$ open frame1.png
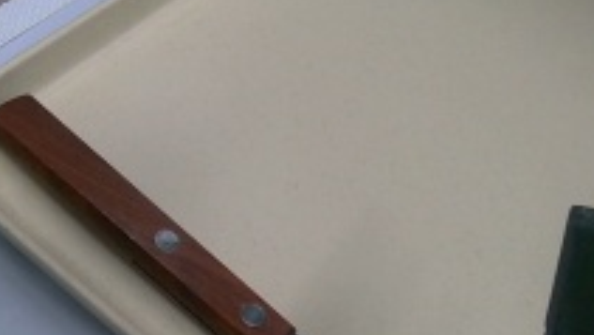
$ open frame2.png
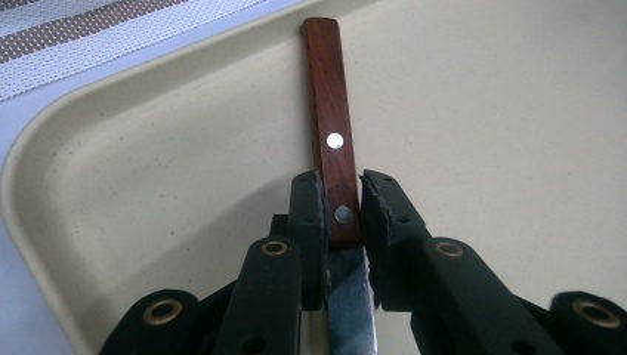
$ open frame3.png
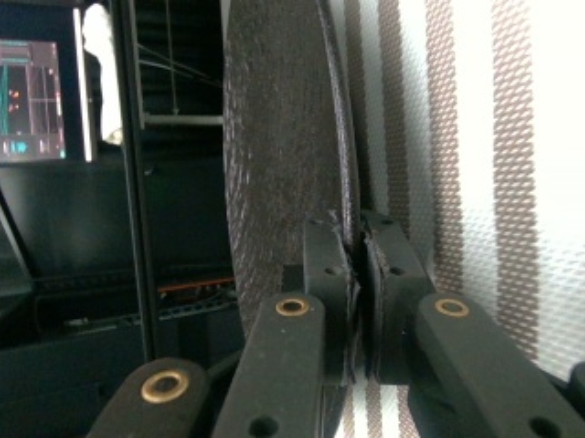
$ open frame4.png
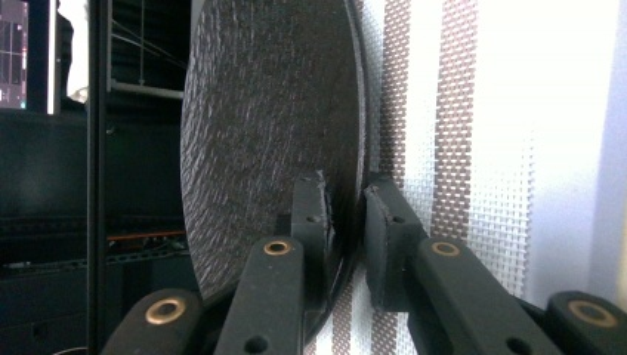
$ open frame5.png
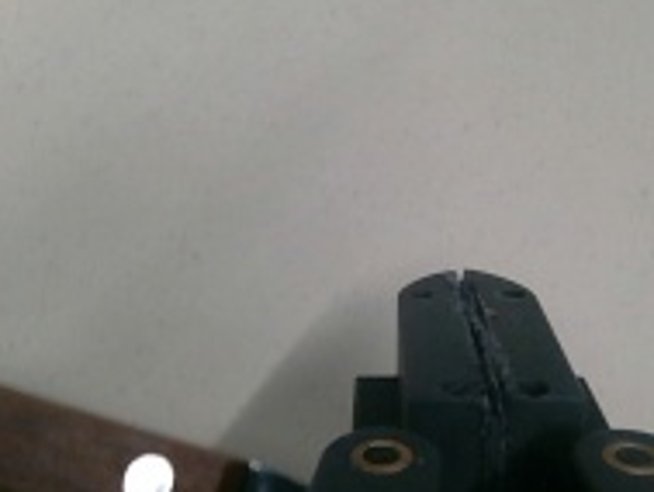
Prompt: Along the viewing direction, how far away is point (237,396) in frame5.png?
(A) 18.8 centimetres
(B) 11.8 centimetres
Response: (B)

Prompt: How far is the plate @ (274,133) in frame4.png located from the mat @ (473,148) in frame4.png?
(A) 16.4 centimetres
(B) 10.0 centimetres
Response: (B)

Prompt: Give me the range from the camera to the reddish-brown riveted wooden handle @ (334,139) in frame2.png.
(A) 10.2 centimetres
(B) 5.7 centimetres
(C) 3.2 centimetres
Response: (A)

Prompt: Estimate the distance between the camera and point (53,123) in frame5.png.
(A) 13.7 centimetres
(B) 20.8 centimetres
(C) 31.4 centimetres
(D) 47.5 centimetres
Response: (A)

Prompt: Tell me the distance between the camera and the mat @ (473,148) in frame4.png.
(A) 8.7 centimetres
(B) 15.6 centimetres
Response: (A)

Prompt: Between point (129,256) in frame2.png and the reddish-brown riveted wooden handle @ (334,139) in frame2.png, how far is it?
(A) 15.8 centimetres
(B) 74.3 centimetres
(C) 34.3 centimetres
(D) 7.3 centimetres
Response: (D)

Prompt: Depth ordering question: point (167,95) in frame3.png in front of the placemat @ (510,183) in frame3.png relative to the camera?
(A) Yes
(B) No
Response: (B)

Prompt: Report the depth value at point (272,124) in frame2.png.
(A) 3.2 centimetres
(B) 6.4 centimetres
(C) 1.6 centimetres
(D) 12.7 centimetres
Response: (D)

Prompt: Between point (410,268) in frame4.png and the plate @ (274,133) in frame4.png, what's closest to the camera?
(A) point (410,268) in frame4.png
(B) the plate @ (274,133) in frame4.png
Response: (A)

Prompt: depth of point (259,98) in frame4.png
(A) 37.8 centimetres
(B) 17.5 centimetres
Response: (B)

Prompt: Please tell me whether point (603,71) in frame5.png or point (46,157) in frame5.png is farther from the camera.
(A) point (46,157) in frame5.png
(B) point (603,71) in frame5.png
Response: (B)

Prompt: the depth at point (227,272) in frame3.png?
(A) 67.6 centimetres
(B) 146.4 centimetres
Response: (B)

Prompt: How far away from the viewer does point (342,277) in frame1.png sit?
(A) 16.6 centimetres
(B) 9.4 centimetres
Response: (A)

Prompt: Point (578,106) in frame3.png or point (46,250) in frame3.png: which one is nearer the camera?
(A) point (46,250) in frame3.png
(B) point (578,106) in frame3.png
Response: (B)

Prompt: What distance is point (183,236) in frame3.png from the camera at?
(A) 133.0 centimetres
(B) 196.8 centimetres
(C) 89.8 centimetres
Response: (A)

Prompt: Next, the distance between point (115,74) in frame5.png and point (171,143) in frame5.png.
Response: 1.8 centimetres

